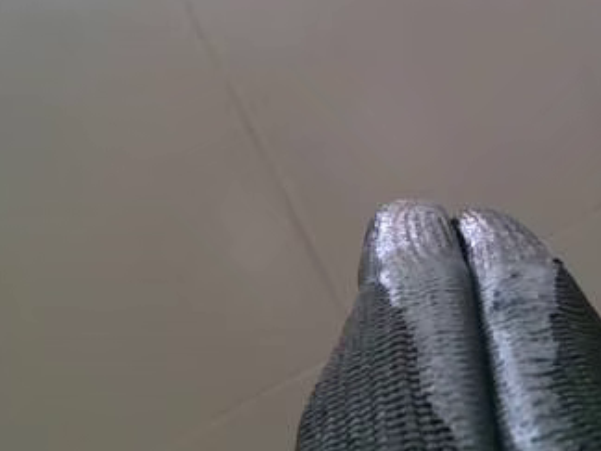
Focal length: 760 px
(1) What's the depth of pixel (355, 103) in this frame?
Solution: 318 mm
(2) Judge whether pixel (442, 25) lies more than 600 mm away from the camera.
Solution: No
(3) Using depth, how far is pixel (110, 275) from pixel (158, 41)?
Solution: 99 mm
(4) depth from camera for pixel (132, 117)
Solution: 306 mm
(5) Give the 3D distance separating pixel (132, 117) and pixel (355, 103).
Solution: 90 mm
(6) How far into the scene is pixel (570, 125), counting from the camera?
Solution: 340 mm
